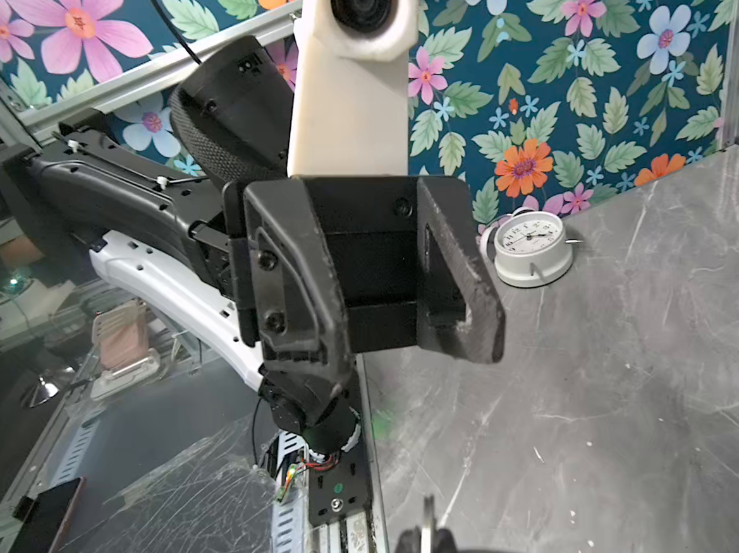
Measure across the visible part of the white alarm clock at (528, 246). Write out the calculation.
True span ≈ 11.8 cm
Edge pixels: (512, 216), (548, 283)
Apparent span = √((548 − 512)² + (283 − 216)²) = 76 px
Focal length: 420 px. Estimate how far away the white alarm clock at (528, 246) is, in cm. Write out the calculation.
Depth = focal length × true span ÷ apparent span = 420 × 11.8 ÷ 76 = 65.2 cm
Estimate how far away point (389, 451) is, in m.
0.498
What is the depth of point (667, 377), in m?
0.455
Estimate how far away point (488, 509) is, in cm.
41.5
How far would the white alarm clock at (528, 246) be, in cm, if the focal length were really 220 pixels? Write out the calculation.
Depth = focal length × true span ÷ apparent span = 220 × 11.8 ÷ 76 = 34.2 cm
